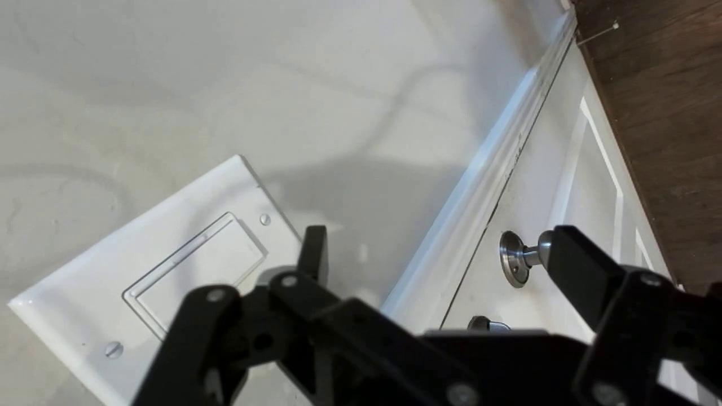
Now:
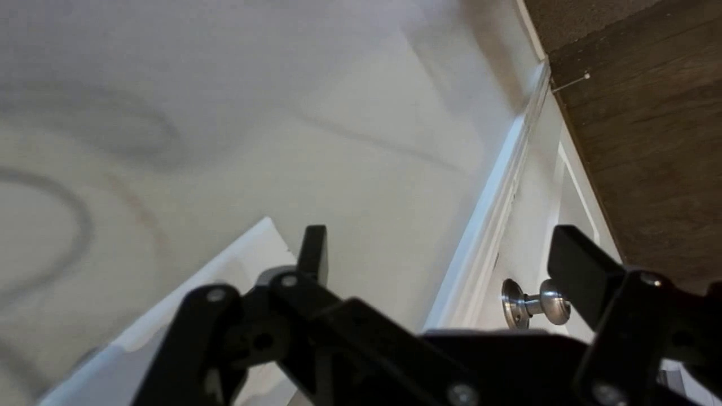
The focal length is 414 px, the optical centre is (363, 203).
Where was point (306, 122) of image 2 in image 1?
[285, 69]
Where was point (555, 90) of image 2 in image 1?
[580, 42]
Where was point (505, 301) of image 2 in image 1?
[503, 253]
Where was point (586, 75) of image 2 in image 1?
[615, 25]
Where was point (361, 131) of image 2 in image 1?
[346, 80]
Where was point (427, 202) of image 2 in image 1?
[418, 152]
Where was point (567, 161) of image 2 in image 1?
[591, 119]
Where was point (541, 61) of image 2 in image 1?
[566, 11]
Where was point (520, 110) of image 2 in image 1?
[534, 63]
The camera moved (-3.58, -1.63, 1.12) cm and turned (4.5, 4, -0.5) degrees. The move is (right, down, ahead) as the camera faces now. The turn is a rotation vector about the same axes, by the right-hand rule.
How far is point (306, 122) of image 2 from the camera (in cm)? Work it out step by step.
Same point in image 1: (285, 69)
Lens distortion: small
Without the rotation = (285, 69) rotated by (-4.5, -4, 0.5) degrees = (258, 102)
Shift in x = 258 - 306 = -48 px
Pixels from centre = 258 - 363 = -105 px
Depth = (focal length × move right - pixels from centre × move ahead) / shift = (414 × (-3.58) - (-105) × 1.12) / (-48) = (-1482.12 - (-117.6)) / (-48) = -1364.52 / (-48) = 28.4 cm
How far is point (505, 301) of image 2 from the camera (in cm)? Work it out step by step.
Same point in image 1: (503, 253)
Lens distortion: small
Without the rotation = (503, 253) rotated by (-4.5, -4, 0.5) degrees = (472, 286)
Shift in x = 472 - 505 = -33 px
Pixels from centre = 472 - 363 = 109 px
Depth = (focal length × move right - pixels from centre × move ahead) / shift = (414 × (-3.58) - 109 × 1.12) / (-33) = (-1482.12 - 122.08) / (-33) = -1604.2 / (-33) = 48.6 cm
